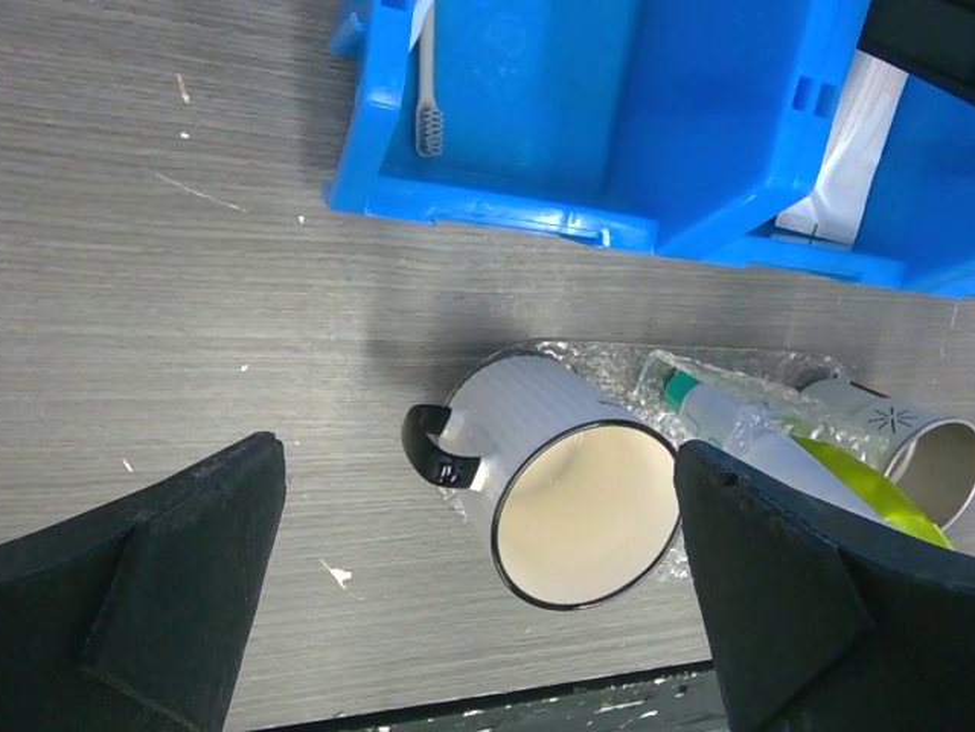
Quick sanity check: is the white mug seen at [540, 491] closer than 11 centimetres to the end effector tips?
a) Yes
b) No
b) No
